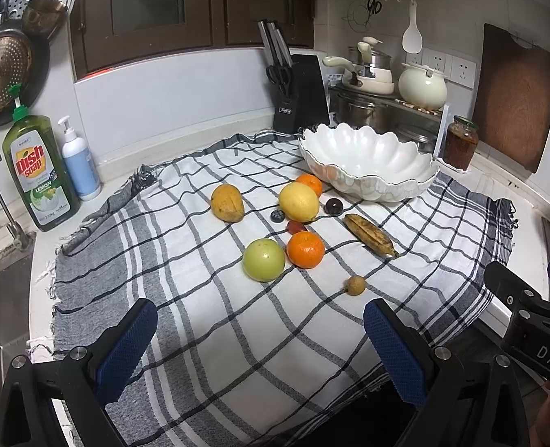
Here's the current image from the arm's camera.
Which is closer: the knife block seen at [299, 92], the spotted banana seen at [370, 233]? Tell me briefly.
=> The spotted banana.
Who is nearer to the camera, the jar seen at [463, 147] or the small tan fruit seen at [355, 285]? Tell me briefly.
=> Closer: the small tan fruit
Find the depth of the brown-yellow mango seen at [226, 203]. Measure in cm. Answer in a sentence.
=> I'd say 36.1cm.
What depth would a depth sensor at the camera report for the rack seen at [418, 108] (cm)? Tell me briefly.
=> 56.9cm or so.
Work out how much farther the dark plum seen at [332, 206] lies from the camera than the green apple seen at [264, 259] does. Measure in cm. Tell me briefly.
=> 11.1cm farther.
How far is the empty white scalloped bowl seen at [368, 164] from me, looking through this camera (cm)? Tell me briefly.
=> Somewhere near 53.0cm.
